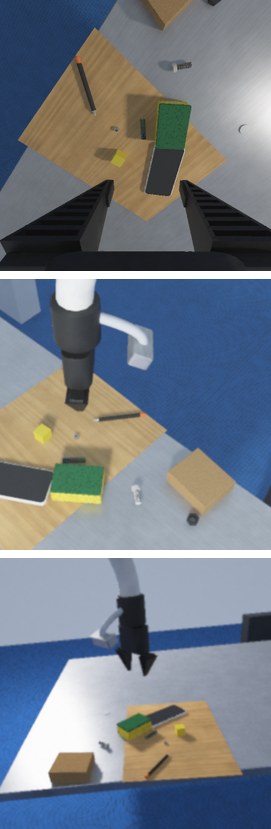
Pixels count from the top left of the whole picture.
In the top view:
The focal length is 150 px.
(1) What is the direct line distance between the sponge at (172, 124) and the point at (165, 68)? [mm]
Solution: Approximately 103 mm.
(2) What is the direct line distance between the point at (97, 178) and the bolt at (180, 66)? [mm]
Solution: Approximately 307 mm.
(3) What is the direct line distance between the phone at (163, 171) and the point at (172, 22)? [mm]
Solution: Approximately 291 mm.
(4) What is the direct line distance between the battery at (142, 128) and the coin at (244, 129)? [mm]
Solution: Approximately 221 mm.
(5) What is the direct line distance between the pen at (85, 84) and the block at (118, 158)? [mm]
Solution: Approximately 158 mm.
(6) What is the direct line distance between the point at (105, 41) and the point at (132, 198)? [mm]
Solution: Approximately 354 mm.
